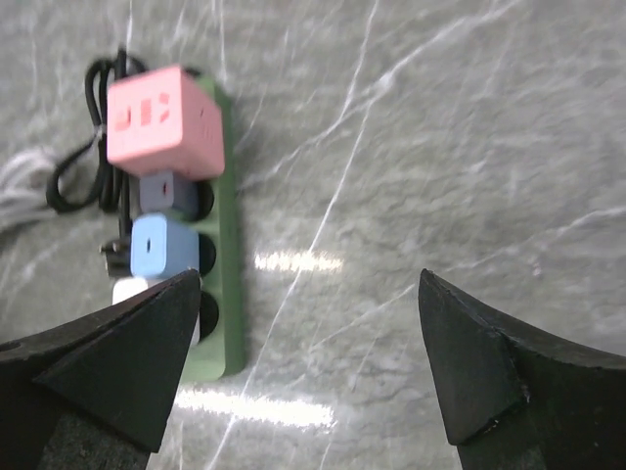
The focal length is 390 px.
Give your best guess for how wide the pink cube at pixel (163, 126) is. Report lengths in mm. Approx. 79mm.
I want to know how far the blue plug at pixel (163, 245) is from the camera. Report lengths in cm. Approx. 25.5cm.
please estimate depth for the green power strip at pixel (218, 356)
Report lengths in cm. Approx. 27.7cm.
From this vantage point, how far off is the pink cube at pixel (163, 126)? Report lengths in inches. Approx. 10.0in.
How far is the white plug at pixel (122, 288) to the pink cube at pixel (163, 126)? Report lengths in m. Approx. 0.108m.
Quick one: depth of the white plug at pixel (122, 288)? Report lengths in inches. Approx. 9.3in.
